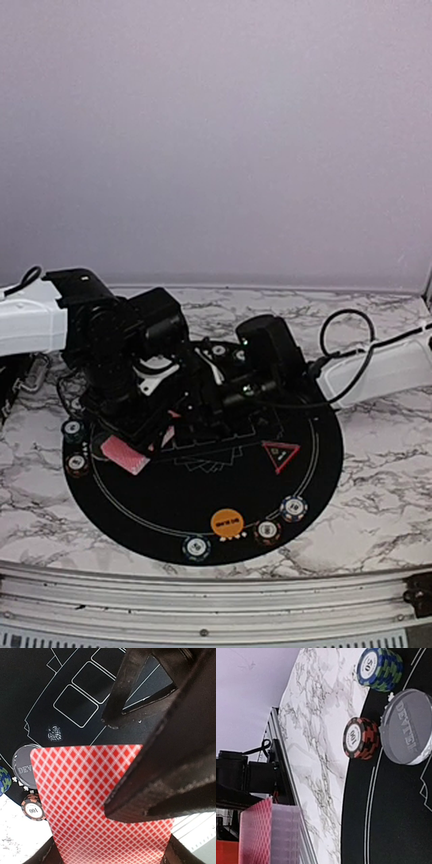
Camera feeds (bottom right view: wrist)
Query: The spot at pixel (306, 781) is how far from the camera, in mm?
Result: 386
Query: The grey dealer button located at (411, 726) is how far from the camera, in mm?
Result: 185
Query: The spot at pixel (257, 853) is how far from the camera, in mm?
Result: 102
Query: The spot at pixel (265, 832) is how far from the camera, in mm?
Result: 98
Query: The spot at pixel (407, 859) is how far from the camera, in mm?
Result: 181
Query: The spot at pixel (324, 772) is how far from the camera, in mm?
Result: 334
